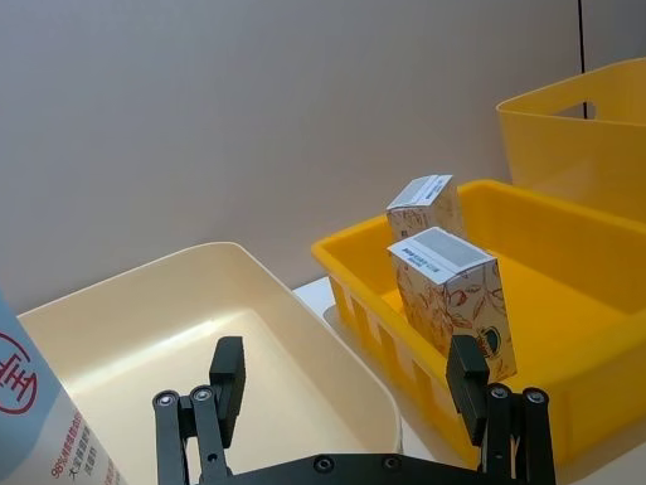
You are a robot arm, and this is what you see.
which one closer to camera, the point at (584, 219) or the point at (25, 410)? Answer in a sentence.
That would be the point at (25, 410).
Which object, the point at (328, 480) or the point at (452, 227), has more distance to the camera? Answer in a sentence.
The point at (452, 227) is the farther one.
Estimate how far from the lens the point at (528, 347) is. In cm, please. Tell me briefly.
About 33.4 centimetres.
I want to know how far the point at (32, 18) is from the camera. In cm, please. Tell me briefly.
Approximately 37.6 centimetres.
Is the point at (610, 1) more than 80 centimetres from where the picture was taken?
No.
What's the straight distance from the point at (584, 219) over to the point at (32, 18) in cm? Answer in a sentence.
The distance is about 42.9 centimetres.
